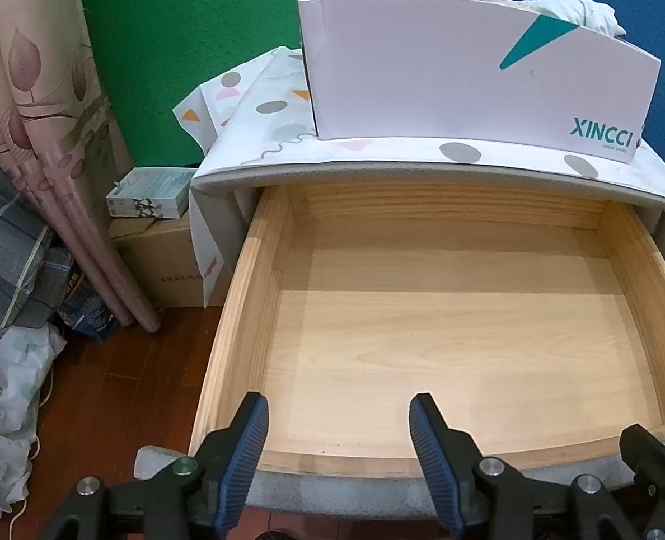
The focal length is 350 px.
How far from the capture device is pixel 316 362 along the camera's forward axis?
283 millimetres

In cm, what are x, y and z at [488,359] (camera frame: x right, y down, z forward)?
(13.4, 7.5, 26.6)

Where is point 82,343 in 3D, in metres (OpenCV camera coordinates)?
(-0.666, 0.175, 0.720)

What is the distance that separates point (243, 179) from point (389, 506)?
0.23m

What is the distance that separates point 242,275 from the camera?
0.850ft

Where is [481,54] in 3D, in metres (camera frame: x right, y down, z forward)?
(0.101, -0.153, 0.187)

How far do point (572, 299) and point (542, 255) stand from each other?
0.204 ft

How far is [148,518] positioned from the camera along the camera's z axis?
4.9 centimetres

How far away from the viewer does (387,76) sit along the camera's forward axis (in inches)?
8.36

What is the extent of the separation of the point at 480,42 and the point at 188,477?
0.27 m

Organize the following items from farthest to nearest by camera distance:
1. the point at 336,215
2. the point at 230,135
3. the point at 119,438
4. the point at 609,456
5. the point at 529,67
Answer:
the point at 119,438
the point at 336,215
the point at 230,135
the point at 529,67
the point at 609,456

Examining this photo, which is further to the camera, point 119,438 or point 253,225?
point 119,438

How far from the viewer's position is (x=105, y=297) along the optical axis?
63.3 centimetres

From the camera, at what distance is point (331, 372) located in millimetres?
275

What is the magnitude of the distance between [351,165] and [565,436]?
0.27 metres

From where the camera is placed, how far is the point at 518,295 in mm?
304

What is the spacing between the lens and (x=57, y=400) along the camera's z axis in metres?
0.61

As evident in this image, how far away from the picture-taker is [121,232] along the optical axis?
23.36 inches

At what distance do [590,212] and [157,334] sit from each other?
84.7cm

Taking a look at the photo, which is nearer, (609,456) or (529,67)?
(609,456)

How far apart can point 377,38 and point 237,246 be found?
0.21 meters

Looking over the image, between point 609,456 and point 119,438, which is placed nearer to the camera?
point 609,456

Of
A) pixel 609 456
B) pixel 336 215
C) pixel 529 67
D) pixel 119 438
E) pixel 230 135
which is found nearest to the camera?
pixel 609 456
